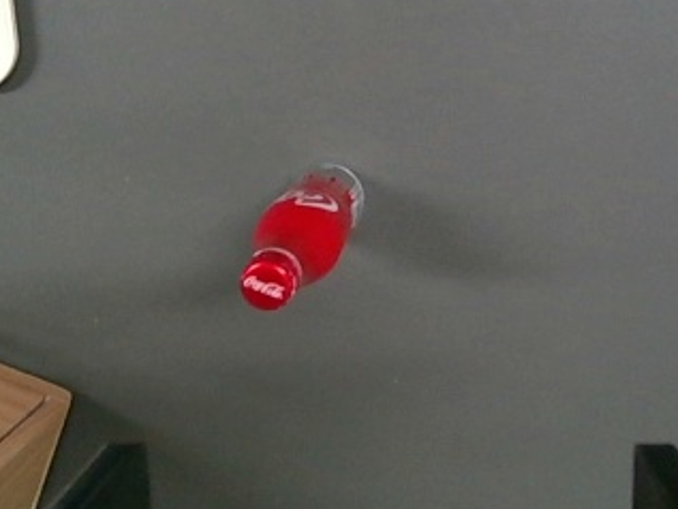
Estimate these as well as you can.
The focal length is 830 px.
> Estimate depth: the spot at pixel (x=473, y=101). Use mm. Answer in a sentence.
The distance between the lens and the spot at pixel (x=473, y=101) is 565 millimeters.
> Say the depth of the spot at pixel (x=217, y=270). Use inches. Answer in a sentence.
Measured from the camera, the spot at pixel (x=217, y=270) is 24.7 inches away.
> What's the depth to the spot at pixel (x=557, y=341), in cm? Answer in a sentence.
Seen from the camera, the spot at pixel (x=557, y=341) lies at a depth of 61.0 centimeters.
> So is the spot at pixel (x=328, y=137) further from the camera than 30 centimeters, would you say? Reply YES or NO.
YES.
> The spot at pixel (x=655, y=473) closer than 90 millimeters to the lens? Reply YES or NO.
NO.
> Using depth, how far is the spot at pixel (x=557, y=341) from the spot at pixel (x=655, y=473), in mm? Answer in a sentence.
The spot at pixel (x=557, y=341) and the spot at pixel (x=655, y=473) sit about 500 millimeters from each other.
